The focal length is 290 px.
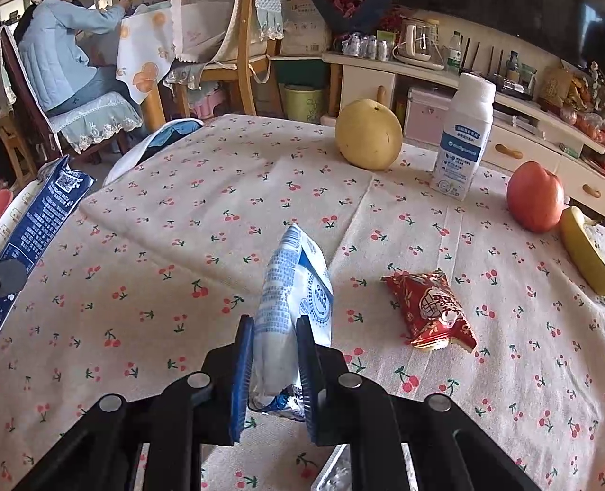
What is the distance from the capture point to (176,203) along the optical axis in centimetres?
27.9

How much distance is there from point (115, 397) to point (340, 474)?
0.365 ft

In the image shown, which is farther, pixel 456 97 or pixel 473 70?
pixel 473 70

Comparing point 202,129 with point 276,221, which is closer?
point 276,221

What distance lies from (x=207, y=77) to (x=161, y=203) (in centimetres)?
121.8

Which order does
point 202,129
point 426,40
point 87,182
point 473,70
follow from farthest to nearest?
point 473,70 > point 426,40 > point 202,129 > point 87,182

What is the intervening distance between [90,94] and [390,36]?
1.400 m

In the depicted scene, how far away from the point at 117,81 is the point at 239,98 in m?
0.871

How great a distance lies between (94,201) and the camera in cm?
28.0

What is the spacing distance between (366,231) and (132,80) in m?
1.302

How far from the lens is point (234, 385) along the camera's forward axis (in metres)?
0.078

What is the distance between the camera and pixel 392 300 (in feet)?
0.647

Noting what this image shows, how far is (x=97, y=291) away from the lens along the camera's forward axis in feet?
0.634

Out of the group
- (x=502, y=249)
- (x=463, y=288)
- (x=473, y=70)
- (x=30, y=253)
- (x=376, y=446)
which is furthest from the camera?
(x=473, y=70)

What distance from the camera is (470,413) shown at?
134mm

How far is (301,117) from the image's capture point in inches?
57.20

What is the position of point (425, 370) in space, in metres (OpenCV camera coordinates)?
(0.078, 0.076, 0.158)

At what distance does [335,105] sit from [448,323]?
4.524 ft

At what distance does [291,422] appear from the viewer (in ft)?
0.449

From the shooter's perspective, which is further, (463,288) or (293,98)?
(293,98)

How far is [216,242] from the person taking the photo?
0.238 m

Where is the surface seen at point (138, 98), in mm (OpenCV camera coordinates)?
(-742, -691, 1066)

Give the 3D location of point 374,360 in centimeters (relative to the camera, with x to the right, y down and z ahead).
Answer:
(4.5, 7.0, 16.5)
